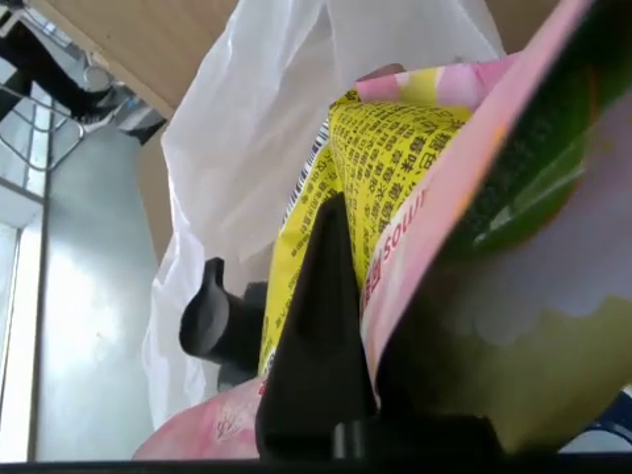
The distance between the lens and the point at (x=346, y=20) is 25.5 cm.
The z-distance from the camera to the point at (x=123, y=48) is 56.2 cm.
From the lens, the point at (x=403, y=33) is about 26.5 cm away.
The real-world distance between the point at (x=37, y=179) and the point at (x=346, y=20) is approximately 312.8 cm.
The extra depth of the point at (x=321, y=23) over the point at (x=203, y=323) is 8.1 cm.
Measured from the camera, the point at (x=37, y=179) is 279.8 cm away.
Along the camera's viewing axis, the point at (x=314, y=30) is 27.2 cm out.
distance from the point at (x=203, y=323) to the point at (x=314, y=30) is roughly 19.4 cm
